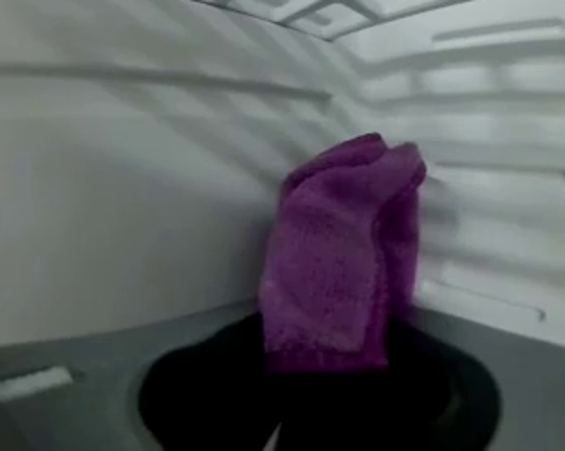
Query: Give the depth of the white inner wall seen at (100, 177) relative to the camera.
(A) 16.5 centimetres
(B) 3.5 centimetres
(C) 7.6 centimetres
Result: (C)
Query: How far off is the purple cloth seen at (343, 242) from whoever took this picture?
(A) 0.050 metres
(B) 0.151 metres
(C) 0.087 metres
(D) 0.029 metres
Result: (C)
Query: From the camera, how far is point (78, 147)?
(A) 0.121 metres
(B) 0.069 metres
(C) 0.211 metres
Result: (B)
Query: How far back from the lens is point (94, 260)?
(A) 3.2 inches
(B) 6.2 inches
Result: (A)
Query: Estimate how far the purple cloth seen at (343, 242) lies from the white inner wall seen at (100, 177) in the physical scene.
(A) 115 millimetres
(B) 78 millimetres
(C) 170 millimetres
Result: (B)
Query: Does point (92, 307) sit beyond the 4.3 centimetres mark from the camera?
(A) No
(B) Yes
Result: (B)
